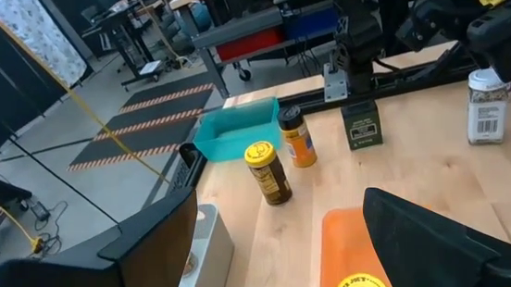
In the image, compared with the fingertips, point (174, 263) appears lower.
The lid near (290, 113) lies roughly 41.7 cm from the fingertips.
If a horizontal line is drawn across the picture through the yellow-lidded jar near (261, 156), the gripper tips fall below it.
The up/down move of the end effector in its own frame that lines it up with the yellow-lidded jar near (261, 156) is 10.8 cm down.
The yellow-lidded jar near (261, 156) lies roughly 35.0 cm from the fingertips.
